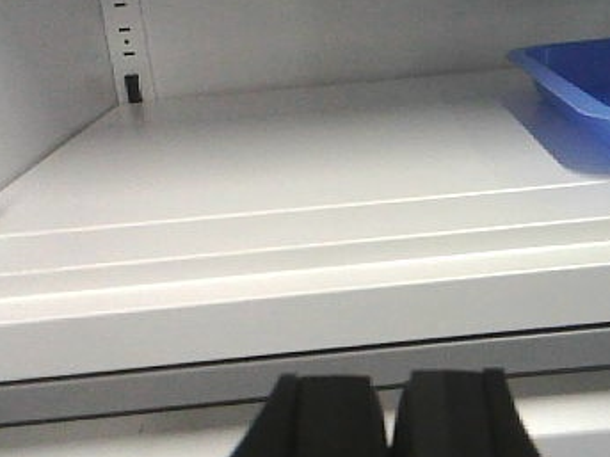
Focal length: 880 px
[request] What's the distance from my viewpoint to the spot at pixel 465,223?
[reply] Looks like 36.4 centimeters.
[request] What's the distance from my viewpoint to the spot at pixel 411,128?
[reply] Looks like 54.5 centimeters.
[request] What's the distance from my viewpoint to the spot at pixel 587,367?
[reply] Looks like 33.5 centimeters.
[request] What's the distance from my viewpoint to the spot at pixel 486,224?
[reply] Looks like 35.8 centimeters.
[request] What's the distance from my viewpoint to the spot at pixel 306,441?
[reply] Looks like 10.3 centimeters.
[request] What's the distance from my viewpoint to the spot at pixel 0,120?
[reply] Looks like 49.9 centimeters.
